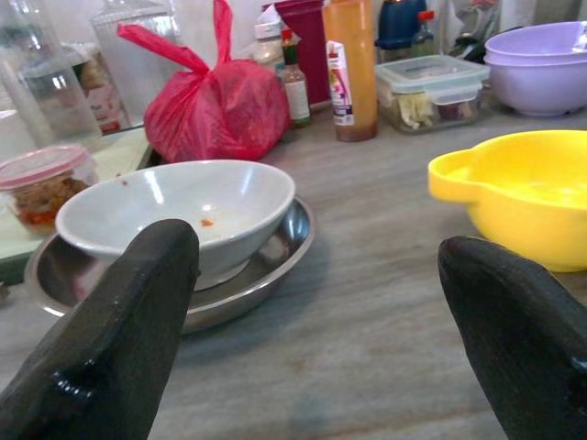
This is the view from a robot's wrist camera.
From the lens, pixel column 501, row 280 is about 7.2 centimeters away.
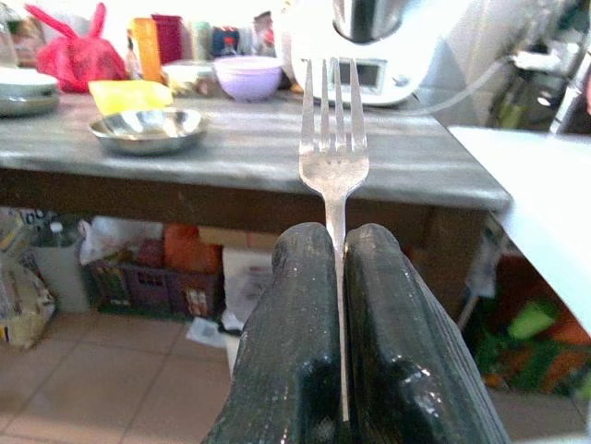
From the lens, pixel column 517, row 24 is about 81.7 centimeters away.
